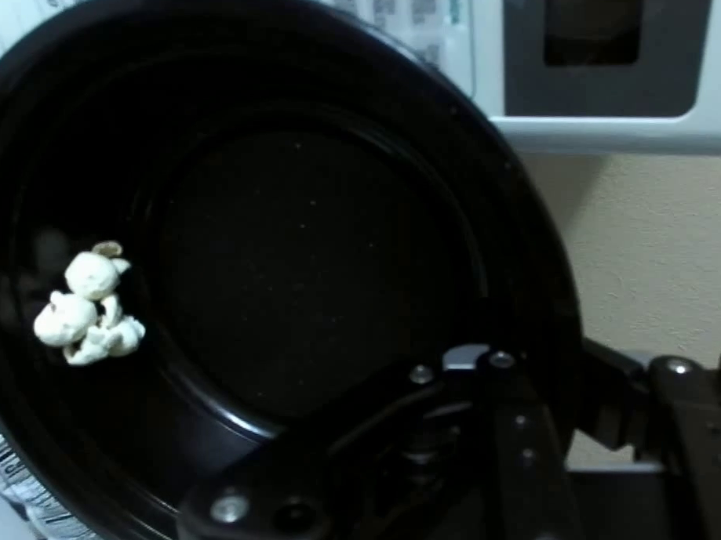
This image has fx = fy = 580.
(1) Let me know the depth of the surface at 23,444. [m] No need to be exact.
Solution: approximately 0.19 m
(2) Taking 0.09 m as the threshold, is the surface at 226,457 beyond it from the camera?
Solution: yes
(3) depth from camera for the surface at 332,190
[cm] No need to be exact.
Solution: approximately 18 cm
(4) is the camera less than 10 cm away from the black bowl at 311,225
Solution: no
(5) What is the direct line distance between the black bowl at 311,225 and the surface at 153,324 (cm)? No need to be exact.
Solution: approximately 7 cm
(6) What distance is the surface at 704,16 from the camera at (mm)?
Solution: approximately 133 mm
